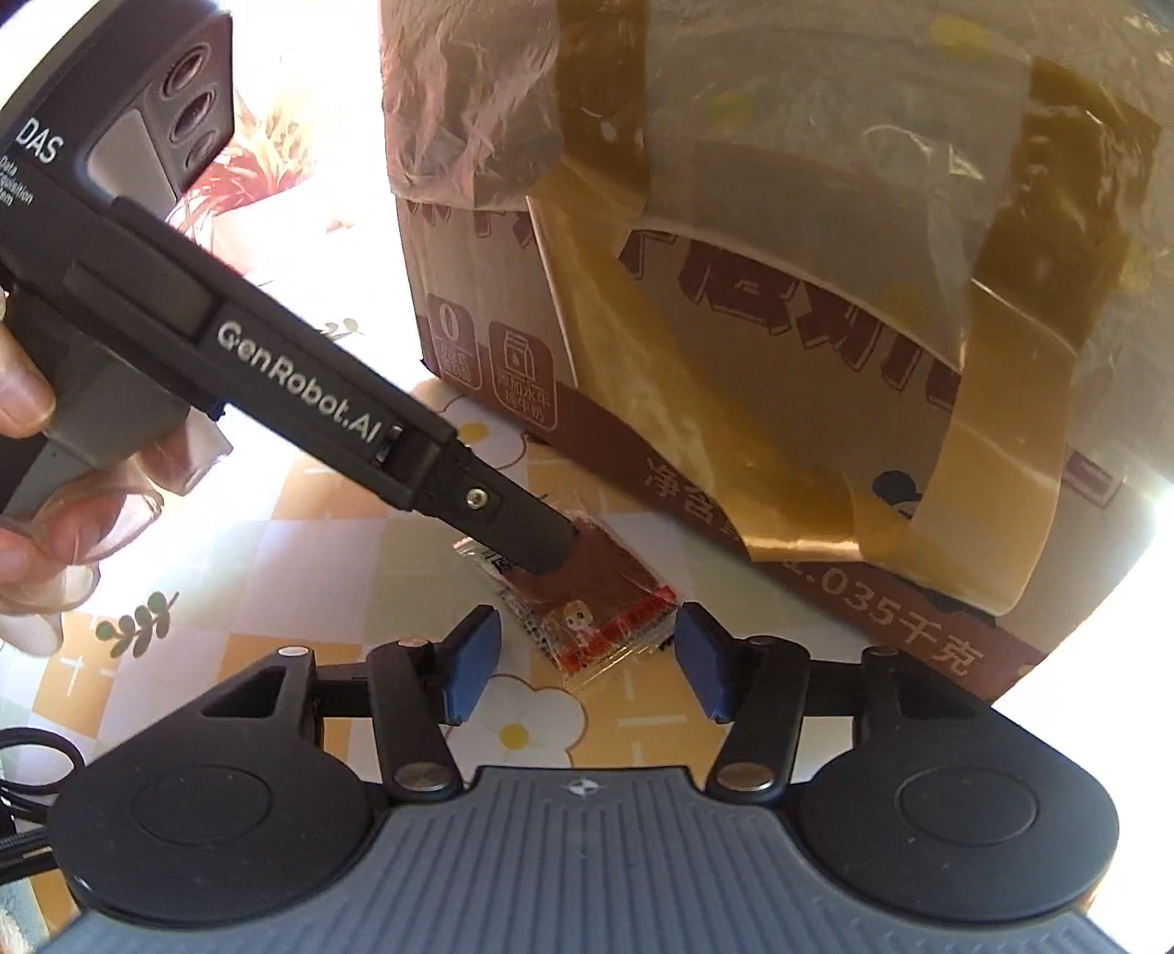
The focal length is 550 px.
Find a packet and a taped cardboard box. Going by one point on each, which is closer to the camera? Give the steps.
Packet: at (601, 607), depth: about 16.0 cm
Taped cardboard box: at (845, 392), depth: about 12.0 cm
Compare the depths: 12.0 < 16.0
Closer: taped cardboard box
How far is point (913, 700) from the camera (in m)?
0.07
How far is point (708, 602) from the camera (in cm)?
17.5
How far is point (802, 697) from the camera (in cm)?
7.4
